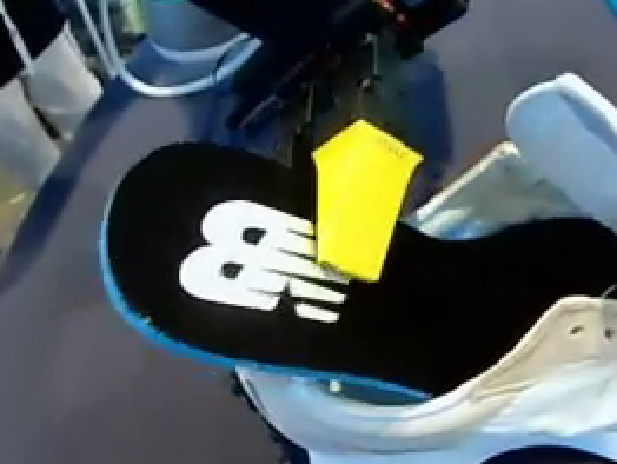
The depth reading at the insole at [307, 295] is 128 mm.
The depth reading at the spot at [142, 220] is 110 mm.
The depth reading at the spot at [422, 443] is 161 mm.
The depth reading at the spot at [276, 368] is 117 mm.
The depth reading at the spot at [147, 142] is 487 mm.
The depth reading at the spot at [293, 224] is 134 mm.
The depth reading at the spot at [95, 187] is 466 mm.
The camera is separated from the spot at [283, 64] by 193 mm.
